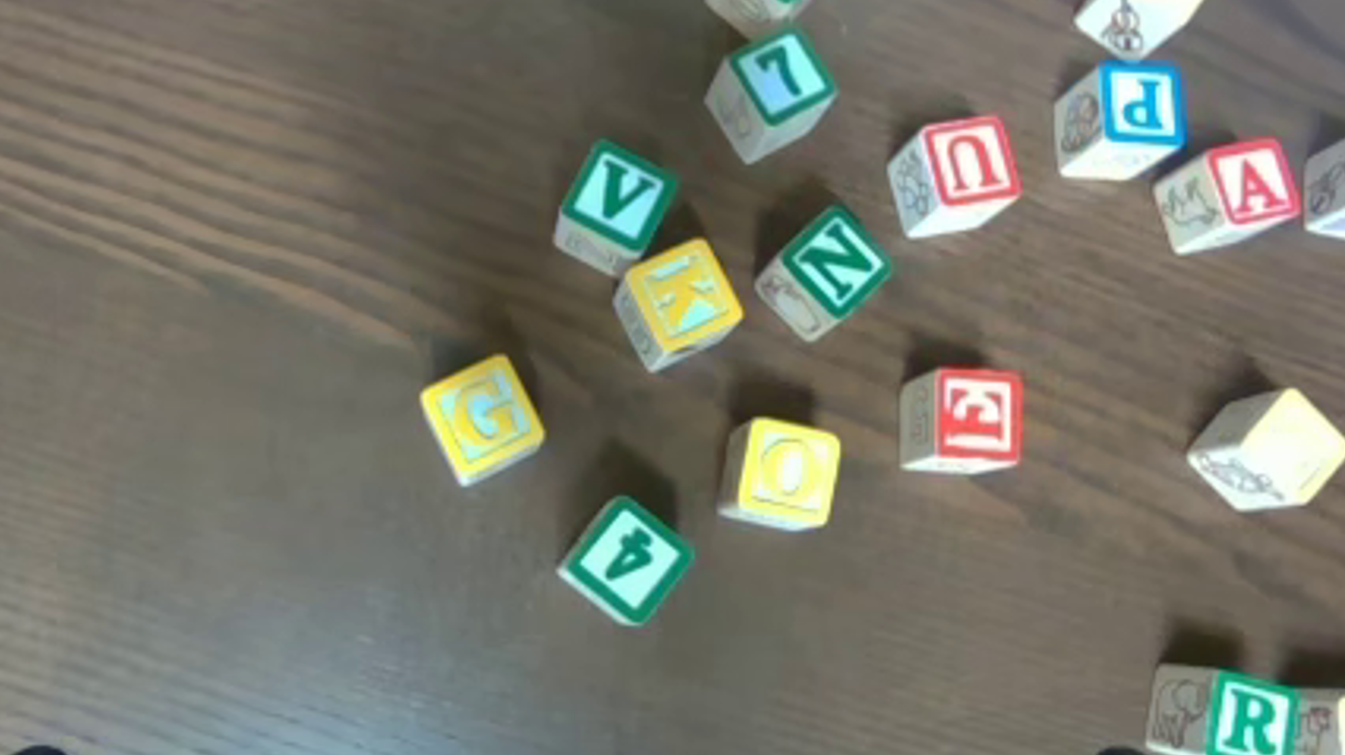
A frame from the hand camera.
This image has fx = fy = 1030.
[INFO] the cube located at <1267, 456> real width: 4.1 cm
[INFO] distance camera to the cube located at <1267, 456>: 34.3 cm
